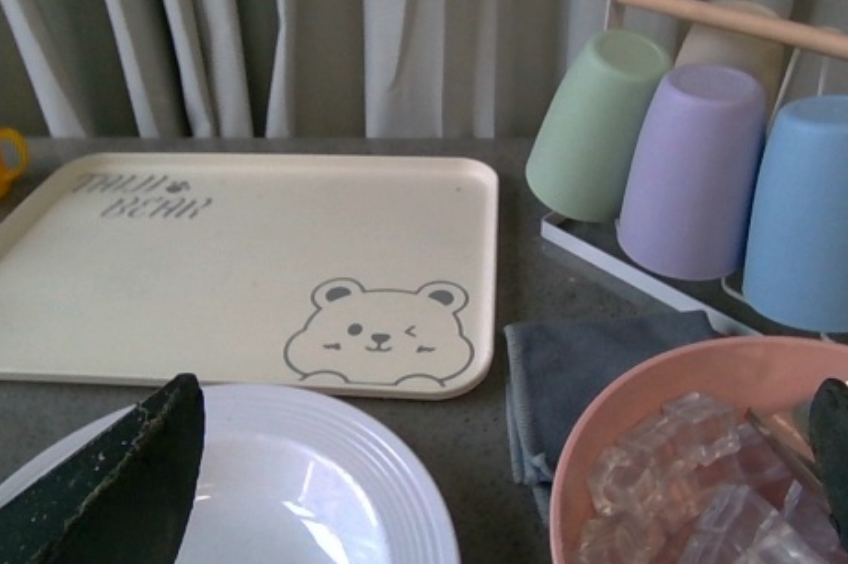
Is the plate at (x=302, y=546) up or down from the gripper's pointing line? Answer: down
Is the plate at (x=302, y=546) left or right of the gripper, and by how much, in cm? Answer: 7.4 cm left
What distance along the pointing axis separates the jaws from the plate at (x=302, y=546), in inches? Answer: approx. 5.5 in
